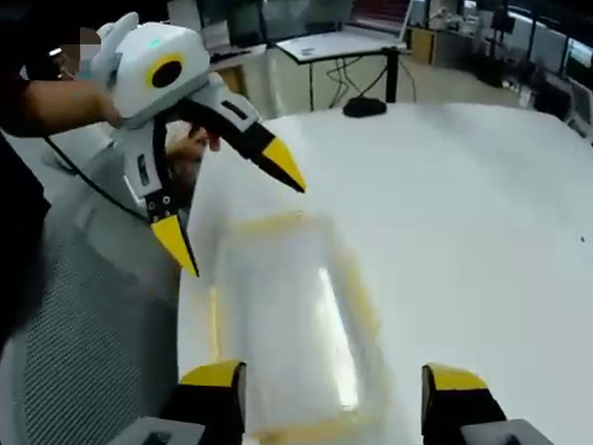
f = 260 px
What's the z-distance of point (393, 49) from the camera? 0.484 m.
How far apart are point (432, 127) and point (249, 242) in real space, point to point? 0.429 m.
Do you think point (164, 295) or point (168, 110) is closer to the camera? Point (168, 110).
